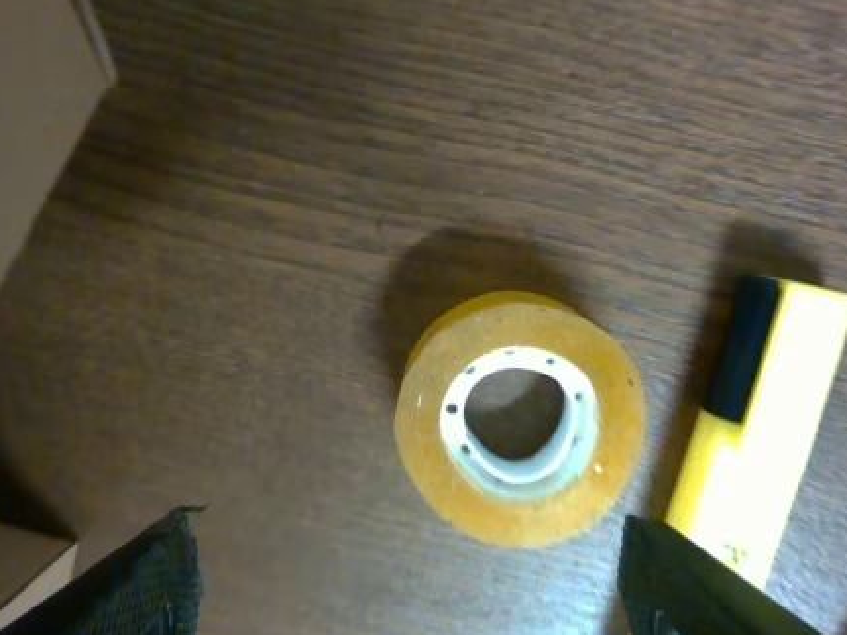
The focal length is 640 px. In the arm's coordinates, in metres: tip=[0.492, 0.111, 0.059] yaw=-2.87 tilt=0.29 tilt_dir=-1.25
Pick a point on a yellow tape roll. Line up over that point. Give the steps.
Yellow tape roll: at (527, 502)
Where the gripper would land: (418, 440)
Offset right in the picture ≈ 0.025 m
Offset up in the picture ≈ -0.015 m
Picture right, in the arm's axes = (cos(yaw), sin(yaw)) = (cos(-2.87), sin(-2.87)) = (-0.963, -0.268)
Picture up, in the arm's axes = (-sin(yaw), cos(yaw)) = (0.268, -0.963)
Move = offset right × picture right + offset up × picture up = 0.025 × (-0.963, -0.268) + (-0.015) × (0.268, -0.963) = (-0.028, 0.008) m
Goal = tip + move = (0.492, 0.111) + (-0.028, 0.008) = (0.464, 0.119) m
Length of the move = √((-0.028)² + 0.008²) = 0.029 m
Already lined up (within 0.02 m)? 0.029 ≥ 0.02, so no
